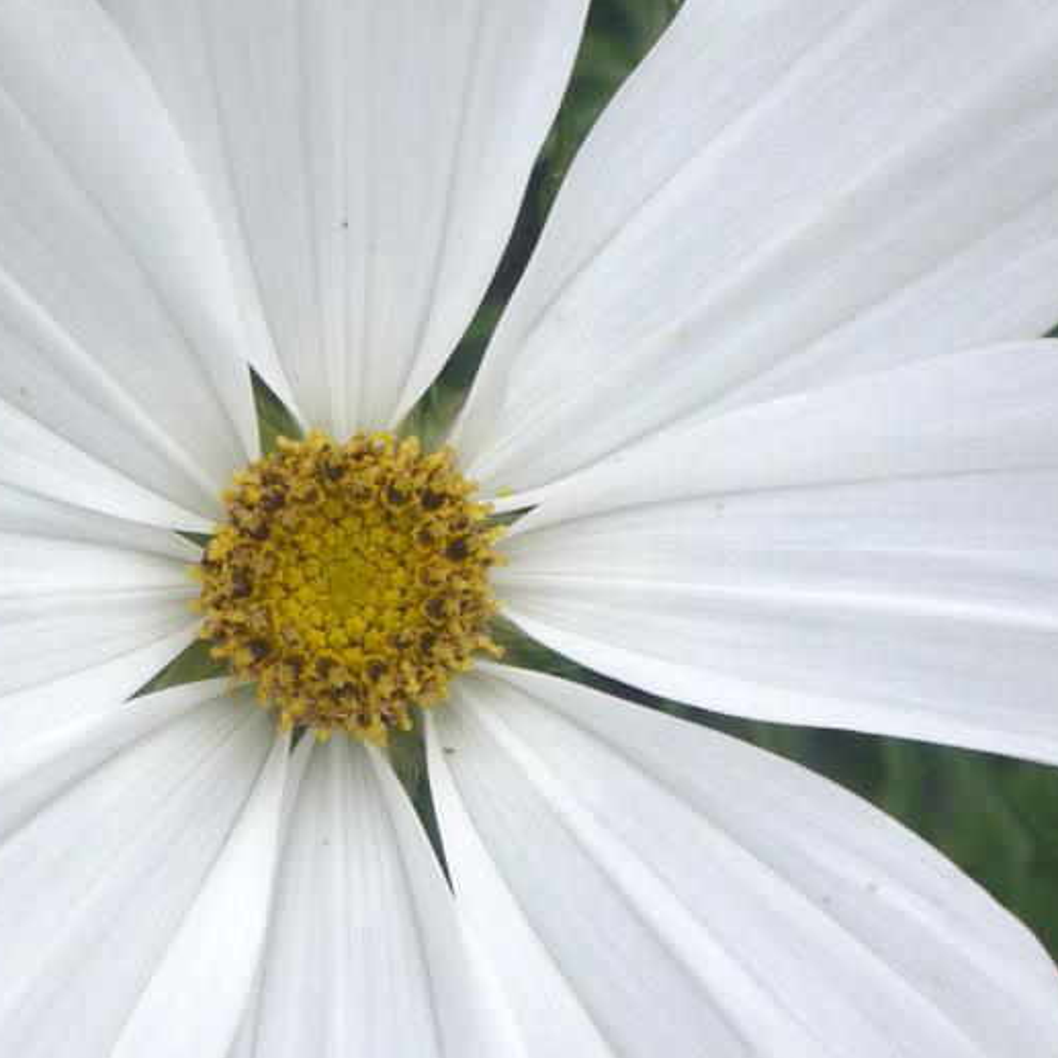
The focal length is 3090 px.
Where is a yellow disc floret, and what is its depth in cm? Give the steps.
Pixel: (348, 582)
Opposite edges: (283, 723), (416, 445)
Apparent size = sqrt((416 - 283)**2 + (723 - 445)**2) = 308 px
Physical size ~ 1.3 cm
Depth = focal length * physical size / apparent size = 3090 * 1.3 / 308 = 13.0 cm
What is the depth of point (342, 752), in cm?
13.7
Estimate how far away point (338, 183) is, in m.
0.13
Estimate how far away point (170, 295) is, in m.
0.13
